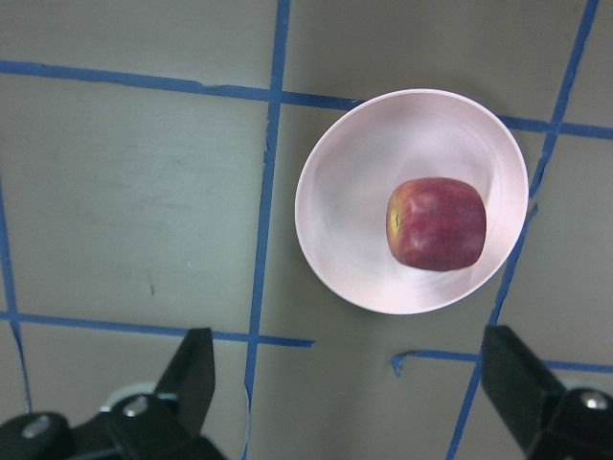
how far from the apple are the gripper tips right now
a: 0.058 m
b: 0.185 m
c: 0.104 m
d: 0.331 m
b: 0.185 m

